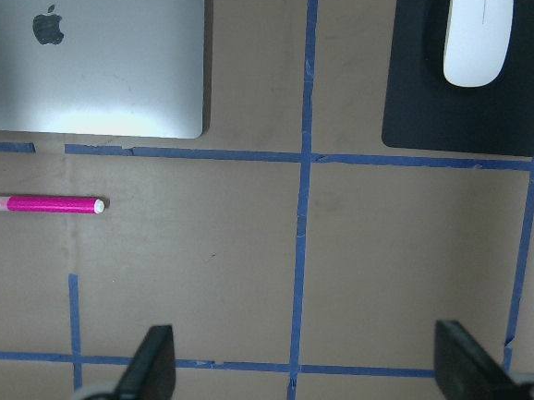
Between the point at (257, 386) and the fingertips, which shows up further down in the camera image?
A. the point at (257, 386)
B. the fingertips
A
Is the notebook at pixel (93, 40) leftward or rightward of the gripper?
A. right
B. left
B
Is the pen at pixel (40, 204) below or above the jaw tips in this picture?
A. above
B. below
A
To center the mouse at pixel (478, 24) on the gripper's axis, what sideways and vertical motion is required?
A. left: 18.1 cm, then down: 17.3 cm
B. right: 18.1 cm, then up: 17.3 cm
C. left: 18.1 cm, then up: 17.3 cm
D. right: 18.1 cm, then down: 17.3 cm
B
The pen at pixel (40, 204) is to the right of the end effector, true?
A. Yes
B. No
B
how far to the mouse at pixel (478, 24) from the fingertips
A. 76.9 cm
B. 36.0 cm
B
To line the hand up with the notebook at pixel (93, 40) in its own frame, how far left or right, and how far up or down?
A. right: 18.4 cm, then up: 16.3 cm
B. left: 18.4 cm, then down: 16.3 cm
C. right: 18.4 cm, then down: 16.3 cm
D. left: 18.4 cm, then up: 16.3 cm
D
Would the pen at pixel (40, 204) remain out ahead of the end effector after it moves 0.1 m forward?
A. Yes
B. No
A
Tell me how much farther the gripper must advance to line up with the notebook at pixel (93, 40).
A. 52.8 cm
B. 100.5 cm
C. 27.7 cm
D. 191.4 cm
C
